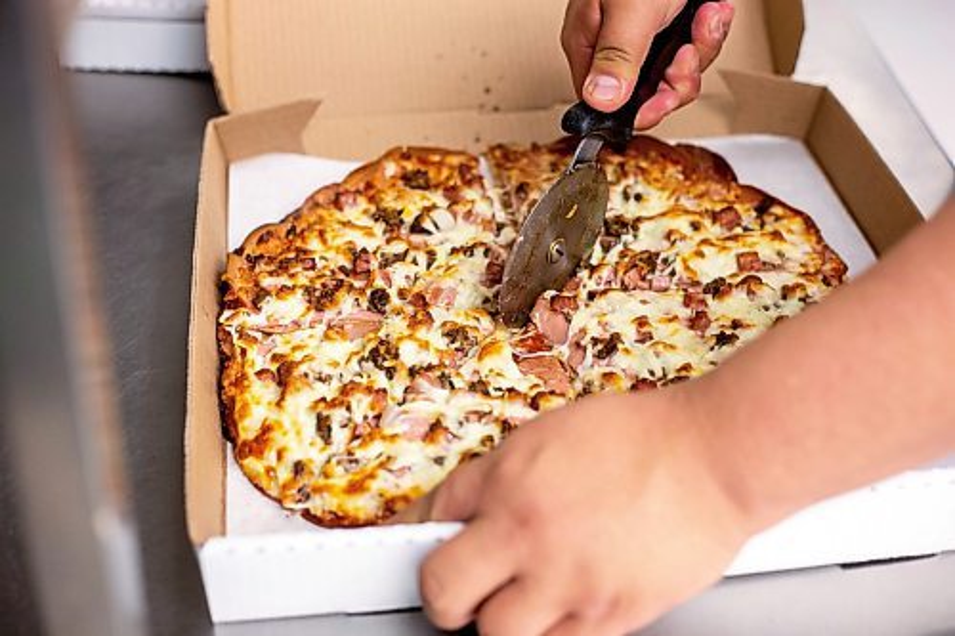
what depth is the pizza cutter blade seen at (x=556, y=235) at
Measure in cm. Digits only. 97.8
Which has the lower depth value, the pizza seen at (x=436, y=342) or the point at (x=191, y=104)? pizza seen at (x=436, y=342)
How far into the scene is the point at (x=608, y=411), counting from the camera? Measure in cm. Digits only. 75.2
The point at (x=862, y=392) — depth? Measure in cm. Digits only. 72.3
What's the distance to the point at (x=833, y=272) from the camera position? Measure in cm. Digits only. 100.9
